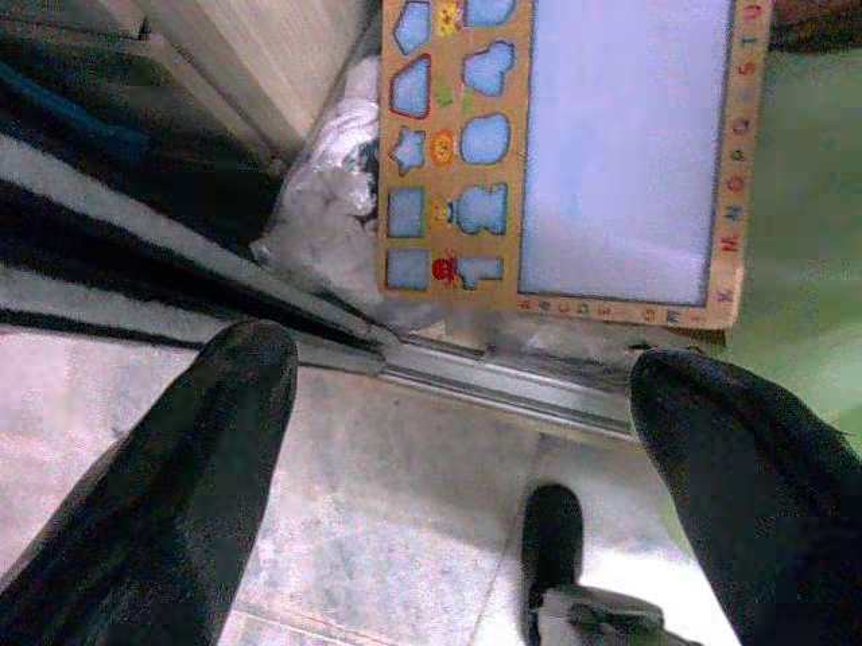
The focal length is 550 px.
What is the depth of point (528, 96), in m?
0.24
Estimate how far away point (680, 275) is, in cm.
22.0
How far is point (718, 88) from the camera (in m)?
0.21
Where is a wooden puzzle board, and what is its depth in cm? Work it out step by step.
Pixel: (578, 148)
Opposite edges: (379, 153), (752, 167)
Size in pixels = √((752 - 379)² + (167 - 153)²) = 373 px
Real size ≈ 16.7 cm
Distance = focal length · real size / size in pixels = 550 · 16.7 / 373 = 24.6 cm
